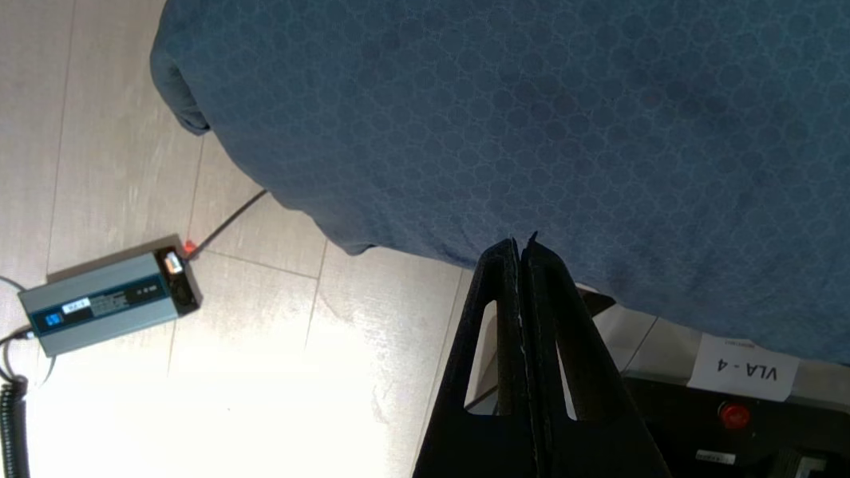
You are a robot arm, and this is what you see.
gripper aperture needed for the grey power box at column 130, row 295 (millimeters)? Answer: roughly 98 mm
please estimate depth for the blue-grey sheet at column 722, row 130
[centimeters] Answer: roughly 16.6 cm
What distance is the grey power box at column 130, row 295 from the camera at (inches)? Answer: roughly 28.4 in
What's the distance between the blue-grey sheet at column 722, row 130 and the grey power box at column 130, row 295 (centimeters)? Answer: roughly 79.0 cm
